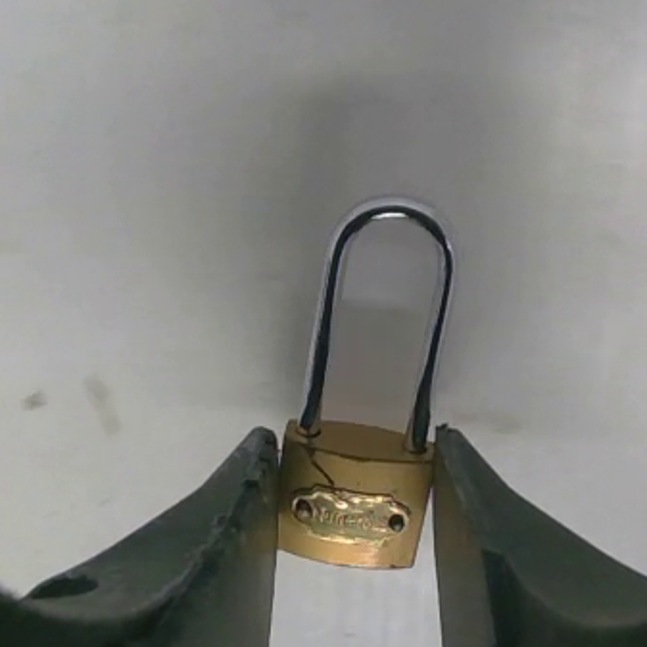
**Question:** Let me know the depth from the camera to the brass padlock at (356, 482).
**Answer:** Looks like 14.1 cm.

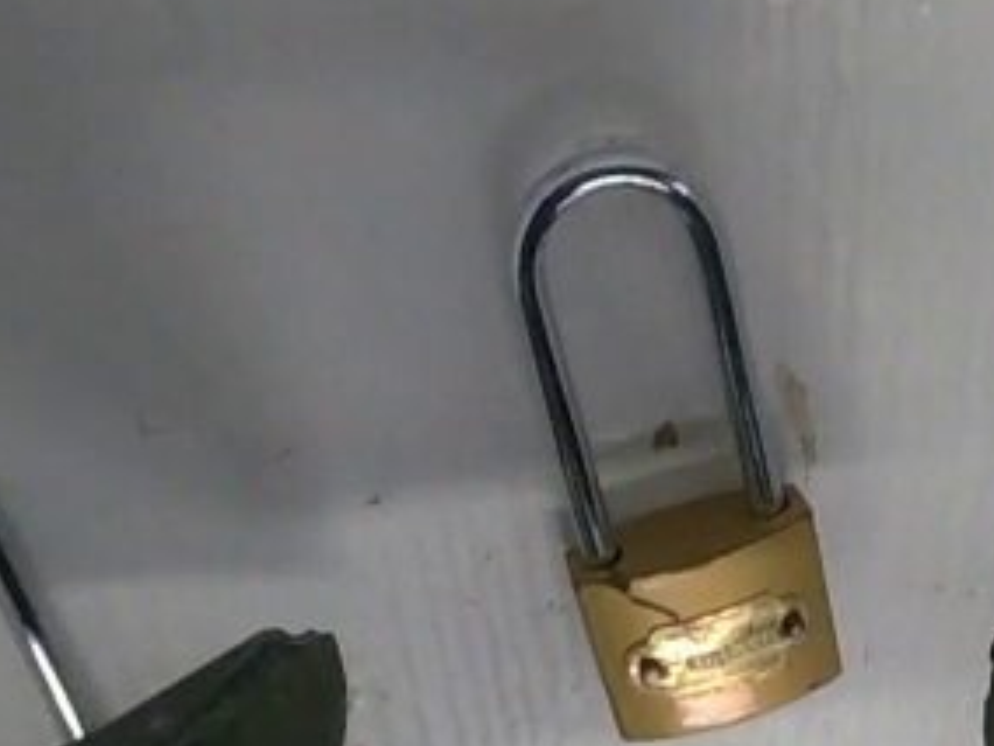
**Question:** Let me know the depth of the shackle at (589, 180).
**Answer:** Looks like 14.6 cm.

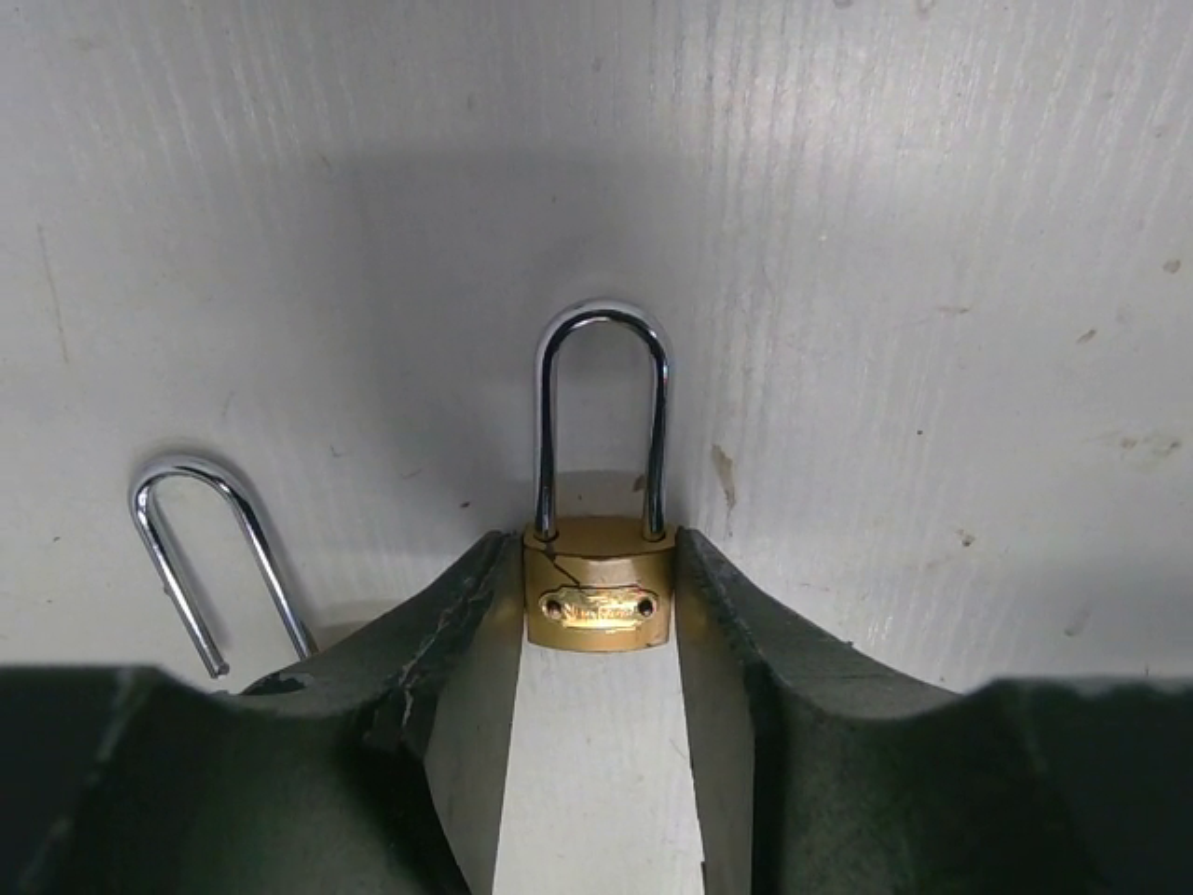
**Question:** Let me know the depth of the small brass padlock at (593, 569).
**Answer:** Looks like 13.8 cm.

